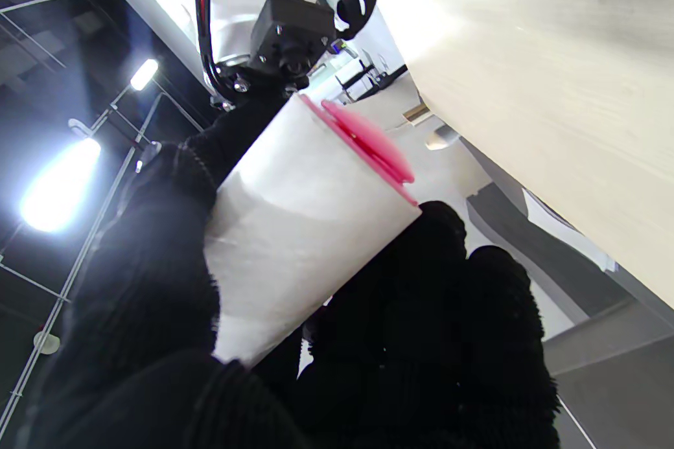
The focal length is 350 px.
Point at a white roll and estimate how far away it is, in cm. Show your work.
Pixel: (308, 212)
Endpoints: (220, 189), (331, 294)
Size in the image = sqrt((331 - 220)**2 + (294 - 189)**2) = 153 px
True size ~ 4.0 cm
Distance = focal length * true size / size in the image = 350 * 4.0 / 153 = 9.2 cm
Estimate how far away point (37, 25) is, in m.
3.757
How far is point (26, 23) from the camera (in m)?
3.638
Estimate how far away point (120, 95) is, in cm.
453.1
